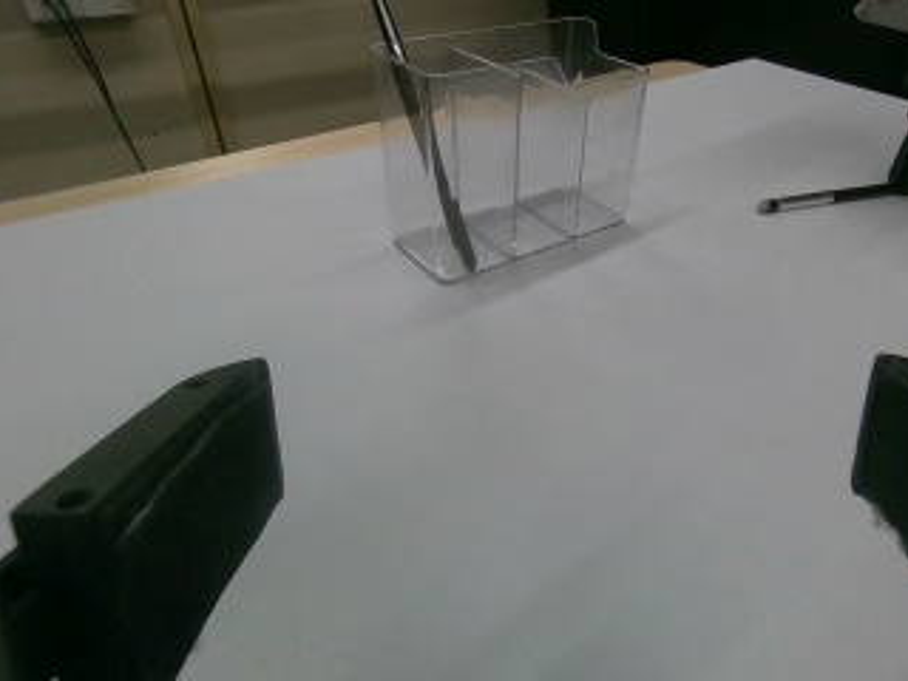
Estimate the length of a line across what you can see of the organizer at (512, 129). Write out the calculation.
Physical span ≈ 13.3 cm
Edge pixels: (384, 165), (637, 133)
Span in the image = √((637 − 384)² + (165 − 133)²) = 255 px
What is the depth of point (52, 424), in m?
0.230
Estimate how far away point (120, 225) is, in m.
0.350
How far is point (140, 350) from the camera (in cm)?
26.5
